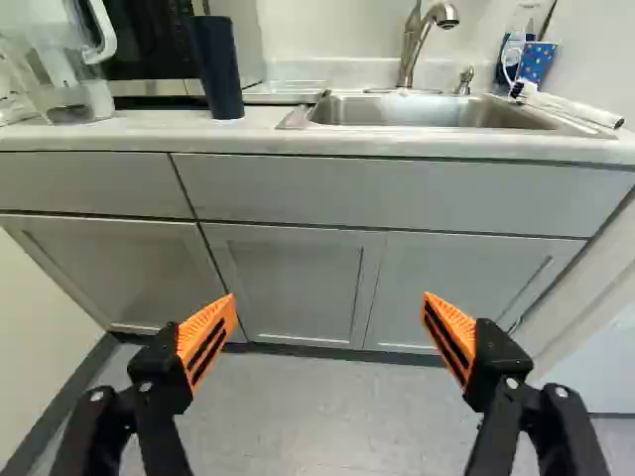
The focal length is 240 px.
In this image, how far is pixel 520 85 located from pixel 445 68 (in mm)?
288

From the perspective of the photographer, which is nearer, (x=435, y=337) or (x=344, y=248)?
(x=435, y=337)

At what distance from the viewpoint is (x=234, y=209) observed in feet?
1.730

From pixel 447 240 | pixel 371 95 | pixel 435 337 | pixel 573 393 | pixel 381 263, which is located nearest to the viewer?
pixel 573 393

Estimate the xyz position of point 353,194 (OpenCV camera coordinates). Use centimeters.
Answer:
(5.6, -11.3, 48.7)

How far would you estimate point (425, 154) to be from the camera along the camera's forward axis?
1.413ft

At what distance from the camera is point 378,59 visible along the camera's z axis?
81.3 cm

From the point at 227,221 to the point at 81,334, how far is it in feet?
2.749

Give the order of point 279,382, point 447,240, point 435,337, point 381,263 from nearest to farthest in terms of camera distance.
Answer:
point 435,337, point 447,240, point 381,263, point 279,382

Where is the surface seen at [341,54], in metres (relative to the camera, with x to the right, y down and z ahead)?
(0.055, -0.691, 0.824)

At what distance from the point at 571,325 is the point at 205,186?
3.170 ft

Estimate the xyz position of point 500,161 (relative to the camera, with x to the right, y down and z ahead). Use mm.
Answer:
(319, -163, 429)

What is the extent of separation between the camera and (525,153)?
0.412 metres

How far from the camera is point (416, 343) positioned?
799 mm

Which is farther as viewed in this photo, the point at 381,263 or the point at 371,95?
the point at 371,95

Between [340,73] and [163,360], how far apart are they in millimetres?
1009

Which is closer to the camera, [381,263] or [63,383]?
[381,263]

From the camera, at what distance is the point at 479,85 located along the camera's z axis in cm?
82.6

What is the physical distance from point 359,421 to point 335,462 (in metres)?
0.134

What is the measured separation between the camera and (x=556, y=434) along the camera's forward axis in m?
0.087

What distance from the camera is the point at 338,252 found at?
1.898ft

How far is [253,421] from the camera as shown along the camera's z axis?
0.802 metres

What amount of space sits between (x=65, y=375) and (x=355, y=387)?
3.434 ft
